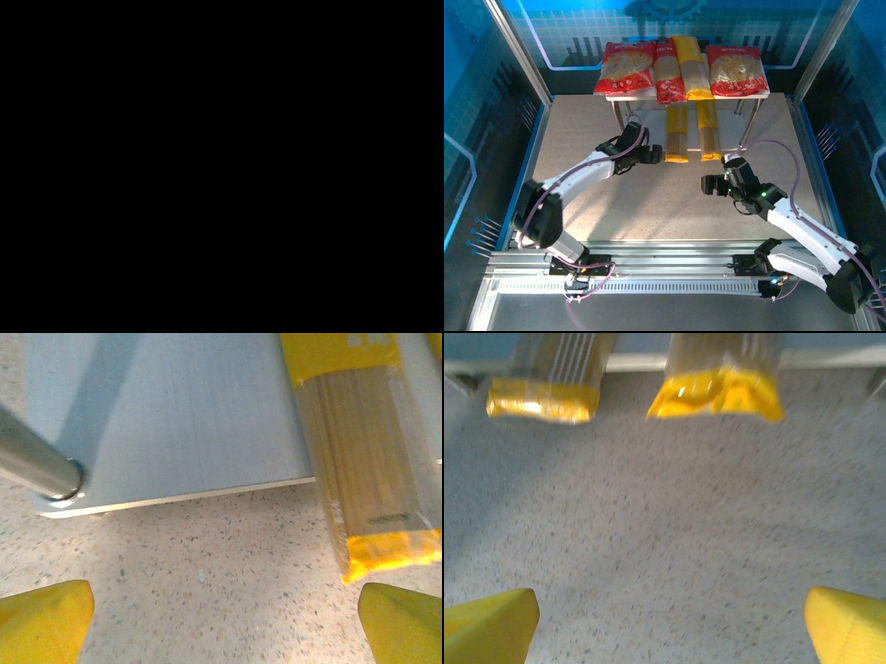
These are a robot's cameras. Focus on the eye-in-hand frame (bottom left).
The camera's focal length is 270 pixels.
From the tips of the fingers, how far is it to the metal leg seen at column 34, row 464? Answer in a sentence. Measured at the fingertips, my distance to the metal leg seen at column 34, row 464 is 10.3 cm.
